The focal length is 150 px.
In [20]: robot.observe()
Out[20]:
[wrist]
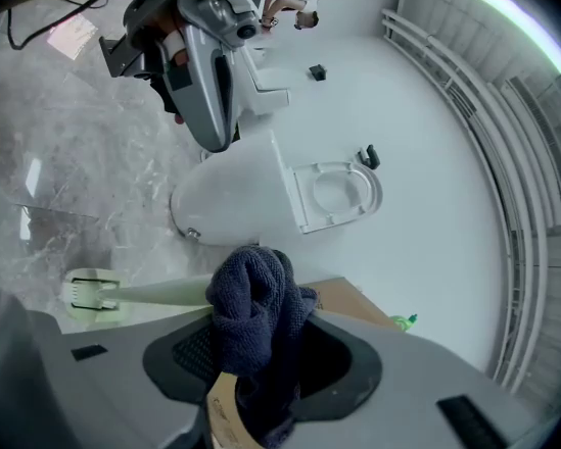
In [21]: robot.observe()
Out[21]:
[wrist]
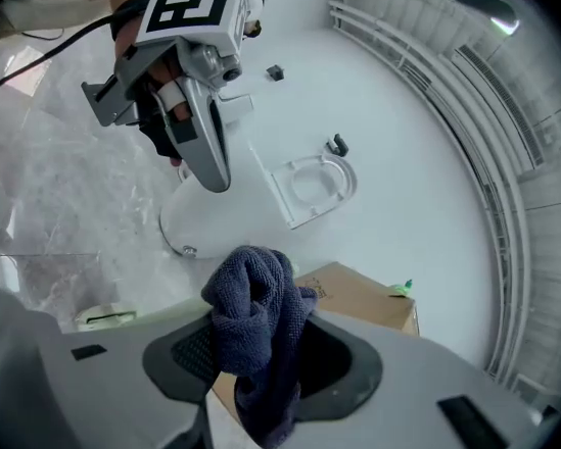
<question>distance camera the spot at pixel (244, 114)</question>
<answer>Approximately 111.1 centimeters.</answer>
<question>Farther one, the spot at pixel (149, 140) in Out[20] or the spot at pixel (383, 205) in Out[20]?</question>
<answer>The spot at pixel (383, 205) in Out[20].</answer>
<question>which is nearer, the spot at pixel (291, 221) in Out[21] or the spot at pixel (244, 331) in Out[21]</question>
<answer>The spot at pixel (244, 331) in Out[21].</answer>
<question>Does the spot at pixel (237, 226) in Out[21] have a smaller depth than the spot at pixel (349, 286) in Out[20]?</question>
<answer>Yes.</answer>
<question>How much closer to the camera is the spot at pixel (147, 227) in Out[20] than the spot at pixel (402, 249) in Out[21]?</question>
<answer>66.9 centimeters.</answer>
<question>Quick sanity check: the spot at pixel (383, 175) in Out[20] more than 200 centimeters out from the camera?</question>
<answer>No.</answer>
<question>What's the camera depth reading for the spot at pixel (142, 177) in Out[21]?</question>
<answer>Approximately 44.4 centimeters.</answer>
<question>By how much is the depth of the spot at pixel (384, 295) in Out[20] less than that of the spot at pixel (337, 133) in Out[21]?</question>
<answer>25.1 centimeters.</answer>
